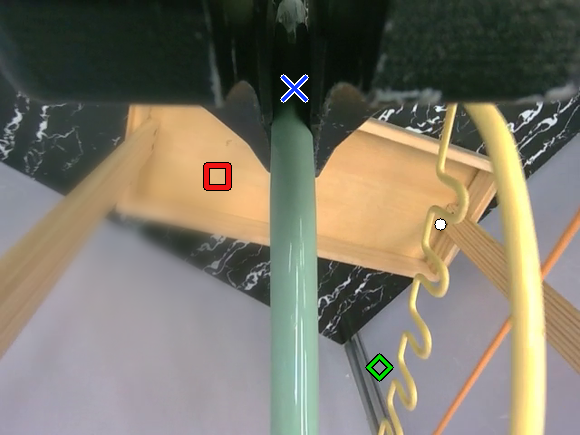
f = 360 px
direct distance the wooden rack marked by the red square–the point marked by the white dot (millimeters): 405
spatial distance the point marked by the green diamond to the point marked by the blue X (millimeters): 716
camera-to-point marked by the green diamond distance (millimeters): 701
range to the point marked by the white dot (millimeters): 641
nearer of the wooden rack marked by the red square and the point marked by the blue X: point marked by the blue X
